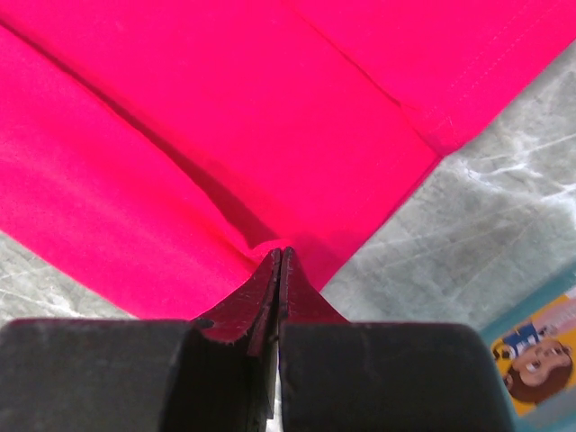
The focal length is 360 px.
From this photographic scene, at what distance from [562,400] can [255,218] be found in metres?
0.14

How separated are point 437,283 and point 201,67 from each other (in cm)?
15.9

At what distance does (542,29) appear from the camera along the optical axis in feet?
0.42

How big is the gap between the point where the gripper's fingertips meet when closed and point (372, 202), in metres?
0.05

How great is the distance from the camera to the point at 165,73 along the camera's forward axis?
0.16 metres

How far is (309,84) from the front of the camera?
0.16 meters

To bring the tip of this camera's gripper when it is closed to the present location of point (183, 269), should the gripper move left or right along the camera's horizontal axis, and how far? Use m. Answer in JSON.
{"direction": "left", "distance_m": 0.056}

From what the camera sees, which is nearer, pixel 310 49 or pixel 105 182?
pixel 310 49

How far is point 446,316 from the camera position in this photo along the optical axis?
0.19 meters

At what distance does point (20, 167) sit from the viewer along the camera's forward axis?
0.18m

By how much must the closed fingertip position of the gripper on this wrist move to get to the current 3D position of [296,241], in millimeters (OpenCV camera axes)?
(6, -4, 34)

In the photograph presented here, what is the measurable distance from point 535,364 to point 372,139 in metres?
0.11

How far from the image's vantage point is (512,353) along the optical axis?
152 mm

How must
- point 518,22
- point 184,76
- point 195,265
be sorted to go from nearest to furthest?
point 518,22 → point 184,76 → point 195,265

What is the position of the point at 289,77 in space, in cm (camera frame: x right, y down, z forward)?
(-0.3, -6.0, 15.6)

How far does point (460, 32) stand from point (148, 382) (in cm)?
15.1

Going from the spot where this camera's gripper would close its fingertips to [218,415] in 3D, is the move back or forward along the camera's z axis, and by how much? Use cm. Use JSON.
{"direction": "back", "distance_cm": 10.2}

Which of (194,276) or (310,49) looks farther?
(194,276)

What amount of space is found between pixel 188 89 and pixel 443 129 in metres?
0.12

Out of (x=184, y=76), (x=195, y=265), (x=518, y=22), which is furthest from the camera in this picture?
(x=195, y=265)

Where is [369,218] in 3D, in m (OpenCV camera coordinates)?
(0.037, 0.002, 0.175)

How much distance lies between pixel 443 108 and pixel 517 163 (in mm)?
49

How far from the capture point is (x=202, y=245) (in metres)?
0.18

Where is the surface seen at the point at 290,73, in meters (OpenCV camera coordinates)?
(-0.002, -0.062, 0.156)

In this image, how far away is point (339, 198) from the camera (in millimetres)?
173

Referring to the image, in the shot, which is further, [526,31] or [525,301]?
[525,301]

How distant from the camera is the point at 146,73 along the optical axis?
0.539 ft
